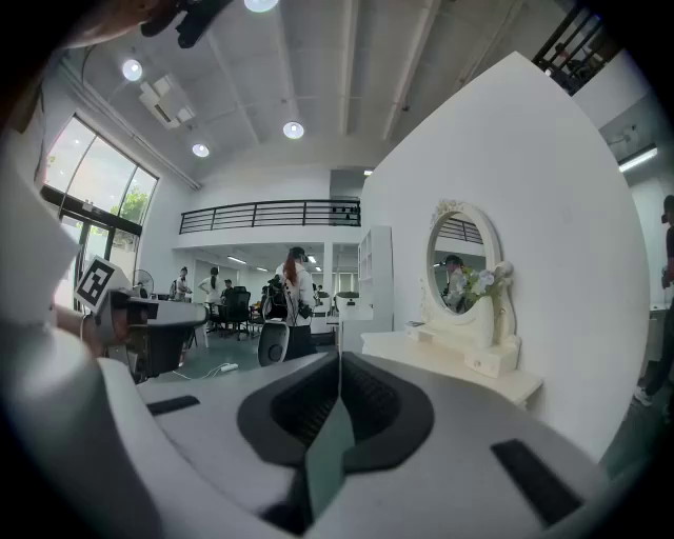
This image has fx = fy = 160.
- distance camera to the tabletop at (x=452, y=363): 551 millimeters
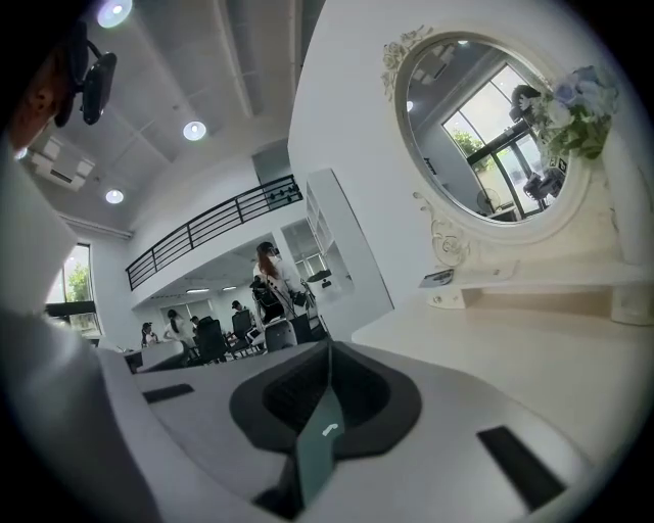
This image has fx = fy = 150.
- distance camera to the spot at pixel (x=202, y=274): 3554 millimeters
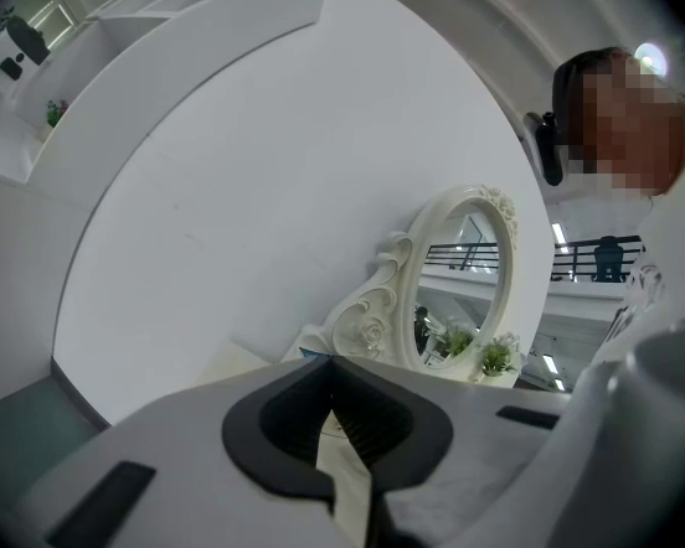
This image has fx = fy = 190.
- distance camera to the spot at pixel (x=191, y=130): 336 millimeters
